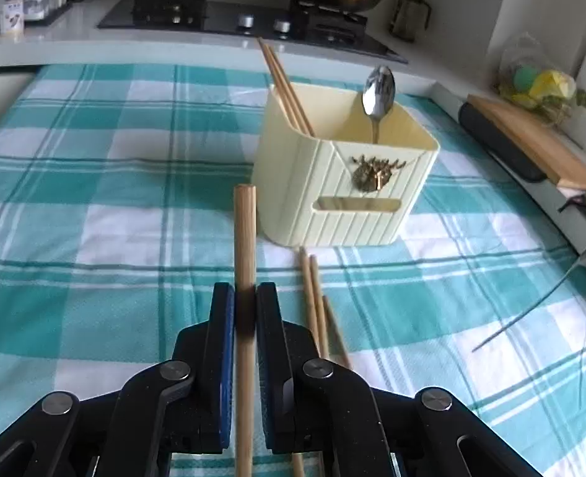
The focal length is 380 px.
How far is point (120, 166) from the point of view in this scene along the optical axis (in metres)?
0.42

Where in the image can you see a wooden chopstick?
(245, 256)

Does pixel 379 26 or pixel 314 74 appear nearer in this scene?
pixel 314 74

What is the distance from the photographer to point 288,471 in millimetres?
228

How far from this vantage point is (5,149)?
38.5cm

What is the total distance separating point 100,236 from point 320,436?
0.33 meters

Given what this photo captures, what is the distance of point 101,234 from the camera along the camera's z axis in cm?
33.5

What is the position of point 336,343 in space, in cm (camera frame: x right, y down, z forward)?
(3.8, 8.9, 31.4)

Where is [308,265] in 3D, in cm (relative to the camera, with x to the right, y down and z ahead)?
(1.5, 2.6, 37.0)

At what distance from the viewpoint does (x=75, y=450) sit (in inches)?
2.21

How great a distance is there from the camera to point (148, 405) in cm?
6.5

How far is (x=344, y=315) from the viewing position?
34.0 centimetres

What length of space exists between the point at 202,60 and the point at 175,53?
0.05 meters

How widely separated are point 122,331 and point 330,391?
246mm

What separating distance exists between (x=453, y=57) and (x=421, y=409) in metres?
1.23

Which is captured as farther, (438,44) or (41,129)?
(438,44)

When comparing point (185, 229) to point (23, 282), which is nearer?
point (23, 282)

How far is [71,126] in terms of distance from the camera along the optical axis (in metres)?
0.45
